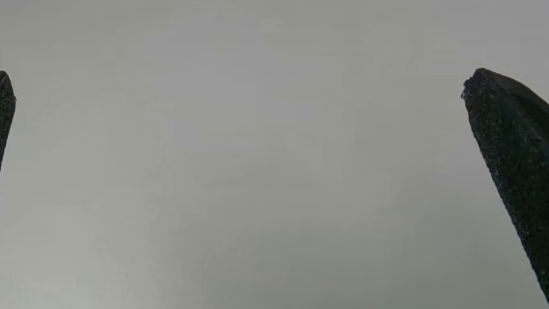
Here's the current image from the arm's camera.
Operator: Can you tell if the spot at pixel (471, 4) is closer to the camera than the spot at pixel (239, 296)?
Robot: No
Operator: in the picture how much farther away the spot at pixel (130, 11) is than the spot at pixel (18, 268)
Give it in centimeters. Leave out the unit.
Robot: 12.4
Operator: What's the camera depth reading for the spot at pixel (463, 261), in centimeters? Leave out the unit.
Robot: 23.8
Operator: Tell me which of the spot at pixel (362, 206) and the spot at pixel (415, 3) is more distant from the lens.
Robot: spot at pixel (415, 3)
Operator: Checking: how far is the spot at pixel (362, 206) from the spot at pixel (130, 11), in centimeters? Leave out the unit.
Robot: 20.7
